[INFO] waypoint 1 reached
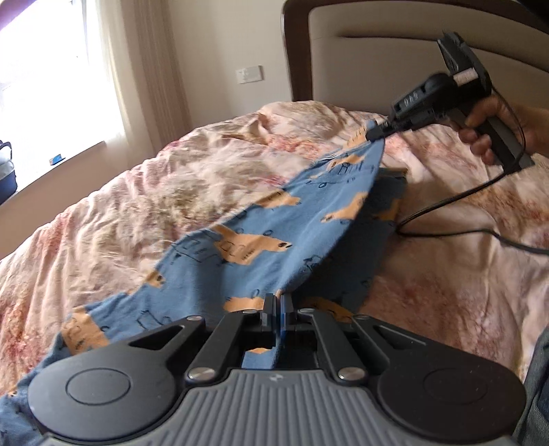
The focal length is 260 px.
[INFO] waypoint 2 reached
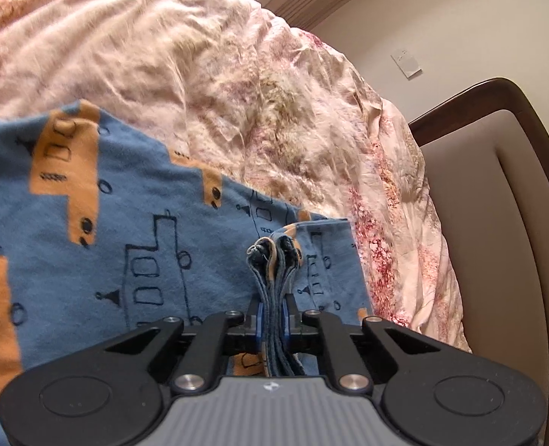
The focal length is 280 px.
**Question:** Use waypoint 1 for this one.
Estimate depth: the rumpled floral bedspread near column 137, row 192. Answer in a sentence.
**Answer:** Looking through the camera, the rumpled floral bedspread near column 137, row 192 is about 41.3 centimetres away.

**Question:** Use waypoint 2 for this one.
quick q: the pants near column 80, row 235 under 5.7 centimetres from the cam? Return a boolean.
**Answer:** False

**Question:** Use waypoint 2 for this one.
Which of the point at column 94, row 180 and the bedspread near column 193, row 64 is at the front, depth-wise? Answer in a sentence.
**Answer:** Of the point at column 94, row 180 and the bedspread near column 193, row 64, nearest the camera position is the point at column 94, row 180.

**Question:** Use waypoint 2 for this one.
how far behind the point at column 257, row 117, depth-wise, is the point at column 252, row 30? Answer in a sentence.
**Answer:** Subtracting the depth of the point at column 257, row 117 from that of the point at column 252, row 30 gives 4.8 centimetres.

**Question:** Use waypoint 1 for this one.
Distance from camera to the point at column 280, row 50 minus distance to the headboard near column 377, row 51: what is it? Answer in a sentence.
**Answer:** The offset in depth of the point at column 280, row 50 relative to the headboard near column 377, row 51 is 36.7 centimetres.

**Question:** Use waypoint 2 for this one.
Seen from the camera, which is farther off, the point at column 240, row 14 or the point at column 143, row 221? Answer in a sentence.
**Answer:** Of the point at column 240, row 14 and the point at column 143, row 221, the one farther from the camera is the point at column 240, row 14.

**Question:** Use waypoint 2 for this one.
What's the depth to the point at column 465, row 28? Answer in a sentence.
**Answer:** The point at column 465, row 28 has a depth from the camera of 82.9 centimetres.

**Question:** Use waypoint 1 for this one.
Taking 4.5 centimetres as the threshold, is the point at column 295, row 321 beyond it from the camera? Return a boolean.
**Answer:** True

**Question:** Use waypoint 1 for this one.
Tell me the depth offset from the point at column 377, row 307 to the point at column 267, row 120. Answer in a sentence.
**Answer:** The front-to-back separation from the point at column 377, row 307 back to the point at column 267, row 120 is 51.1 centimetres.

